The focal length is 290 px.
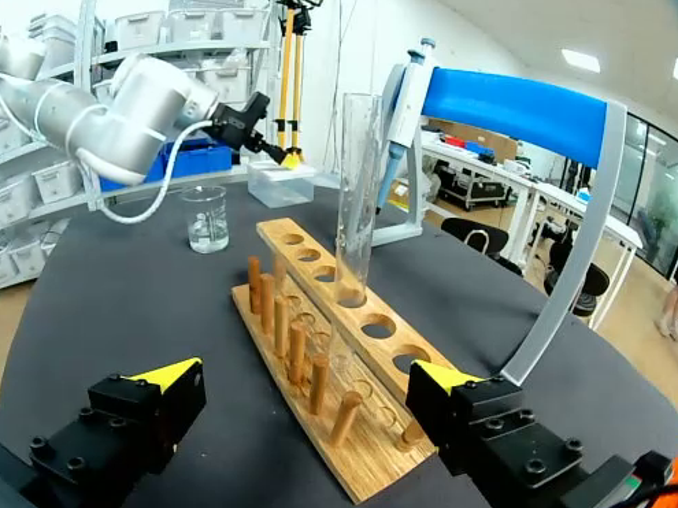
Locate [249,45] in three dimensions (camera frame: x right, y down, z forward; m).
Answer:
(-0.497, -1.269, 1.353)

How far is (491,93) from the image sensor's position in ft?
0.77

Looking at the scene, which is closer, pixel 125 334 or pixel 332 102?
pixel 125 334

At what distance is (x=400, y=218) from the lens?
0.55 m

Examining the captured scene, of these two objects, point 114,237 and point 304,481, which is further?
point 114,237

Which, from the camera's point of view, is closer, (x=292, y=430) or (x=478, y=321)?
(x=292, y=430)

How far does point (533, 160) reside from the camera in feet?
14.86

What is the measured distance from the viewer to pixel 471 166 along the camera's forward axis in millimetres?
1707

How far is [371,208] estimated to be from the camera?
0.15 m

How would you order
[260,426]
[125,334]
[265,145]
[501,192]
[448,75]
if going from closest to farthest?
[260,426], [125,334], [448,75], [265,145], [501,192]

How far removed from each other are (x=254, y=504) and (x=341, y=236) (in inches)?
7.06

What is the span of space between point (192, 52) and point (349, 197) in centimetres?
191.0

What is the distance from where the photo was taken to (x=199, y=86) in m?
0.38

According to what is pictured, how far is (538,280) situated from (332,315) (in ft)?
8.01

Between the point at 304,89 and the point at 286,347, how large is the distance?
2484mm

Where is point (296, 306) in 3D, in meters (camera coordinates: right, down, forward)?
(-0.042, 0.052, 0.282)

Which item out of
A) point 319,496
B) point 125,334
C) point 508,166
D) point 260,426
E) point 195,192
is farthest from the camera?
point 508,166

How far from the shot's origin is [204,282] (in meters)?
0.32

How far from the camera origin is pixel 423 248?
448mm

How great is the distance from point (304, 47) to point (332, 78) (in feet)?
1.30

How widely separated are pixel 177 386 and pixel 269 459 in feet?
0.41

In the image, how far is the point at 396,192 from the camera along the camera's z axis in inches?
88.65

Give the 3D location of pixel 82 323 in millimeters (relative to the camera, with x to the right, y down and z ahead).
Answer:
(-285, 78, 222)
